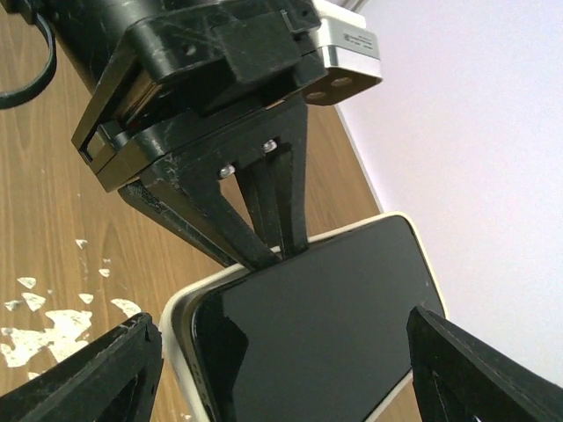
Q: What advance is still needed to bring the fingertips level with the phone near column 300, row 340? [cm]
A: 1.9 centimeters in the pointing direction.
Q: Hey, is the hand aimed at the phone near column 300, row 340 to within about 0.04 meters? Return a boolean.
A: true
